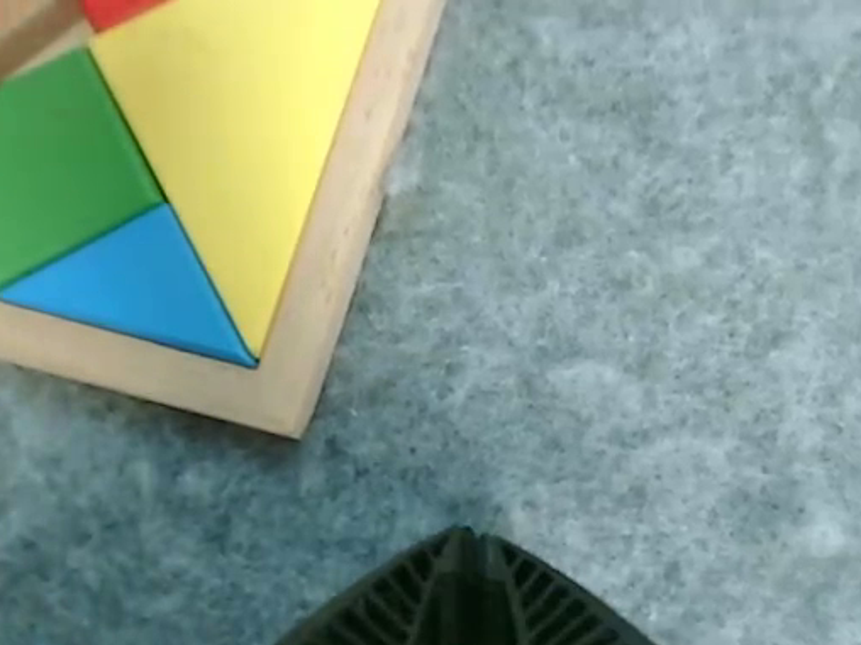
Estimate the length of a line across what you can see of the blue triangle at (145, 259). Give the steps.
Real size ≈ 2.3 cm
Edge pixels: (126, 333), (160, 205)
Size in the image = sqrt((160 - 126)^2 + (333 - 205)^2) = 132 px
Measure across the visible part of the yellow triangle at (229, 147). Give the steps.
Real size ≈ 3.6 cm
Edge pixels: (122, 111), (317, 178)
Size in the image = sqrt((317 - 122)^2 + (178 - 111)^2) = 206 px
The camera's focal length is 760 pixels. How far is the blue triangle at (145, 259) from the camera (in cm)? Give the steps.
Distance = focal length * real size / size in the image = 760 * 2.3 / 132 = 13.2 cm
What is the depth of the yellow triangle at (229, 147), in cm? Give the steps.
Distance = focal length * real size / size in the image = 760 * 3.6 / 206 = 13.3 cm
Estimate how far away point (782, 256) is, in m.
0.142
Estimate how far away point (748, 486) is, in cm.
13.5
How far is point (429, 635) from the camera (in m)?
0.105
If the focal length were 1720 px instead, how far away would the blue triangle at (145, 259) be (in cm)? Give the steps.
Distance = focal length * real size / size in the image = 1720 * 2.3 / 132 = 30.0 cm
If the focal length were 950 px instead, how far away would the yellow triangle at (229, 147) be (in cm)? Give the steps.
Distance = focal length * real size / size in the image = 950 * 3.6 / 206 = 16.6 cm
